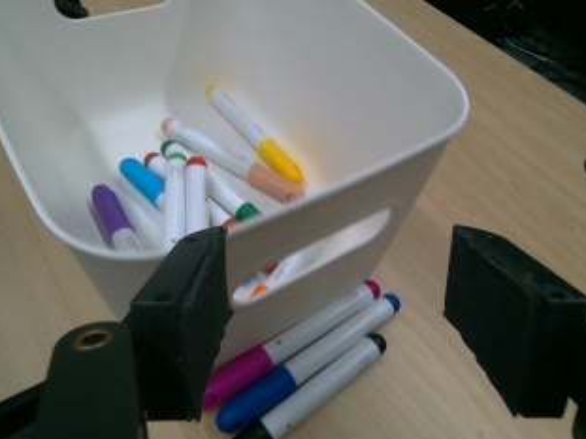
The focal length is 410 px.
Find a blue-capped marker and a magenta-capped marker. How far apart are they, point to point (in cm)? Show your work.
Blue-capped marker: pixel (249, 406), depth ≈ 21.9 cm
Magenta-capped marker: pixel (115, 223), depth ≈ 26.7 cm
Difference across the image ≈ 13.6 cm
Depth difference = 26.7 − 21.9 = 4.8 cm
Straight-line distance = √(difference across the image² + depth difference²) = √(13.6² + 4.8²) = 14.4 cm
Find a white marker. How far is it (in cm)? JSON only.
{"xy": [321, 385], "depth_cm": 23.1}
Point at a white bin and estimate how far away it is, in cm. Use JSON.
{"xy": [355, 98], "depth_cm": 25.7}
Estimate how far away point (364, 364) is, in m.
0.242
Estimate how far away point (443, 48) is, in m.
0.490
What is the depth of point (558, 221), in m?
0.346
